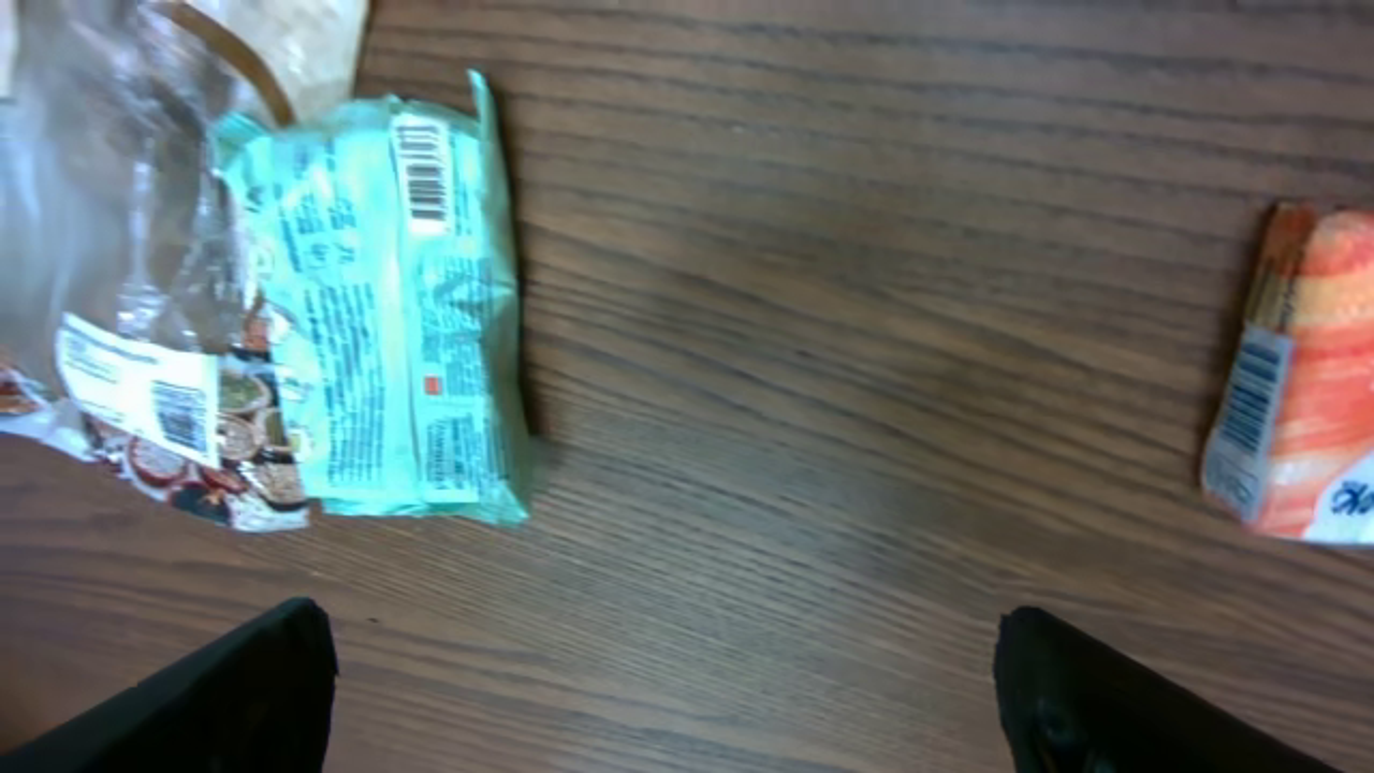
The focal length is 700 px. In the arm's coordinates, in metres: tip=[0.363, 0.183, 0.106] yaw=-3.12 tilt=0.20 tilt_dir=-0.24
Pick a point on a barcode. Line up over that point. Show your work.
Barcode: at (179, 400)
Spot straight below the gripper: (759, 360)
Offset right in the picture ~ -0.167 m
Offset up in the picture ~ -0.013 m
Picture right, in the arm's axes = (cos(yaw), sin(yaw)) = (cos(-3.12), sin(-3.12)) = (-1.000, -0.022)
Picture up, in the arm's axes = (-sin(yaw), cos(yaw)) = (0.022, -1.000)
Move = offset right * picture right + offset up * picture up = -0.167 * (-1.000, -0.022) + (-0.013) * (0.022, -1.000) = (0.167, 0.017) m
New position = tip + move = (0.363, 0.183) + (0.167, 0.017) = (0.530, 0.200) m
Length of the move = sqrt(0.167**2 + 0.017**2) = 0.168 m
Lined up before the move (within 0.02 m)? 0.168 >= 0.02, so no
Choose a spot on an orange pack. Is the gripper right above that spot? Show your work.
Orange pack: at (1291, 441)
Spot straight below the gripper: (759, 360)
Offset right in the picture ~ 0.120 m
Offset up in the picture ~ -0.001 m
Picture right, in the arm's axes = (cos(yaw), sin(yaw)) = (cos(-3.12), sin(-3.12)) = (-1.000, -0.022)
Picture up, in the arm's axes = (-sin(yaw), cos(yaw)) = (0.022, -1.000)
Move = offset right * picture right + offset up * picture up = 0.120 * (-1.000, -0.022) + (-0.001) * (0.022, -1.000) = (-0.120, -0.002) m
New position = tip + move = (0.363, 0.183) + (-0.120, -0.002) = (0.243, 0.181) m
Length of the move = sqrt((-0.120)**2 + (-0.002)**2) = 0.120 m
Lined up (within 0.02 m)? 0.120 >= 0.02, so no
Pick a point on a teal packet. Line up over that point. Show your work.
Teal packet: at (370, 194)
Spot straight below the gripper: (759, 360)
Offset right in the picture ~ -0.101 m
Offset up in the picture ~ 0.046 m
Picture right, in the arm's axes = (cos(yaw), sin(yaw)) = (cos(-3.12), sin(-3.12)) = (-1.000, -0.022)
Picture up, in the arm's axes = (-sin(yaw), cos(yaw)) = (0.022, -1.000)
Move = offset right * picture right + offset up * picture up = -0.101 * (-1.000, -0.022) + 0.046 * (0.022, -1.000) = (0.102, -0.044) m
New position = tip + move = (0.363, 0.183) + (0.102, -0.044) = (0.465, 0.139) m
Length of the move = sqrt(0.102**2 + (-0.044)**2) = 0.111 m
Lined up before the move (within 0.02 m)? 0.111 >= 0.02, so no
